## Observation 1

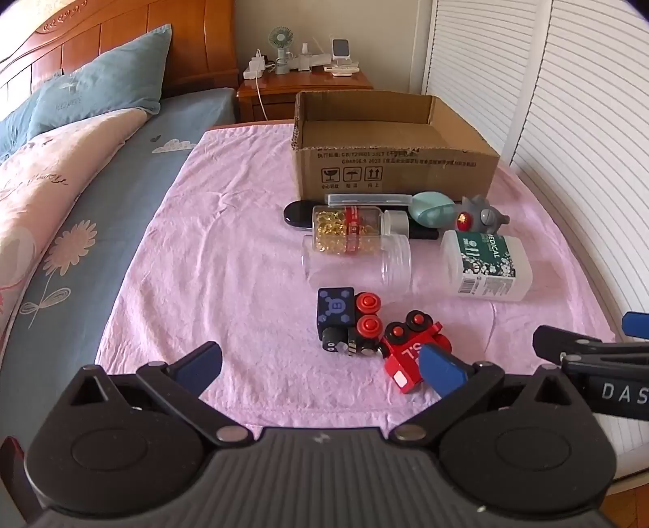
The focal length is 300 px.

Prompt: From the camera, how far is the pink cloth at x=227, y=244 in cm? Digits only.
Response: 32.3

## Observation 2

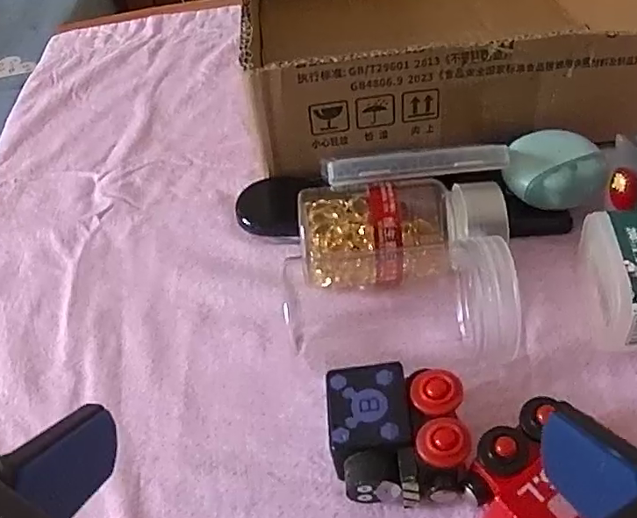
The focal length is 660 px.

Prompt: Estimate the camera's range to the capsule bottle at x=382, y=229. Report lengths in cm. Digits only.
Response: 28.3

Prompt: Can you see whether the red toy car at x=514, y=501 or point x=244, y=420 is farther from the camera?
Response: point x=244, y=420

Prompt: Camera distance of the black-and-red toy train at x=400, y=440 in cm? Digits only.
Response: 22.3

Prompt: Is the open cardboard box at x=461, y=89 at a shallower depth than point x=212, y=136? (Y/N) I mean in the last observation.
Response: Y.

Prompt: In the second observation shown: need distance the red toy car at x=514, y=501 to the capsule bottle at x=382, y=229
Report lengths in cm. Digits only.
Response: 13.0

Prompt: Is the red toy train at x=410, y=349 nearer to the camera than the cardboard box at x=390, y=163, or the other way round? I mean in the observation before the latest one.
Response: red toy train

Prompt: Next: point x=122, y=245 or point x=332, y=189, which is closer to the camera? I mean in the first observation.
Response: point x=332, y=189

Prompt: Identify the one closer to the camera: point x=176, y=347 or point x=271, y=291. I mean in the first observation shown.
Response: point x=176, y=347

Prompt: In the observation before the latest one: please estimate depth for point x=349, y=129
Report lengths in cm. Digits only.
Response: 48.3

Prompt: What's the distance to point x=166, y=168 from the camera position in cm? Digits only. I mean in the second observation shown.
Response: 38.9

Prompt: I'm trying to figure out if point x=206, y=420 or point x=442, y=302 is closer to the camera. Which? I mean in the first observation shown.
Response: point x=206, y=420

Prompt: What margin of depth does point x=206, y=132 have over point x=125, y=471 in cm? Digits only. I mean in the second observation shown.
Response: 16.3

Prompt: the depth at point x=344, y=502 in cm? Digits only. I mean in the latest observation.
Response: 23.7

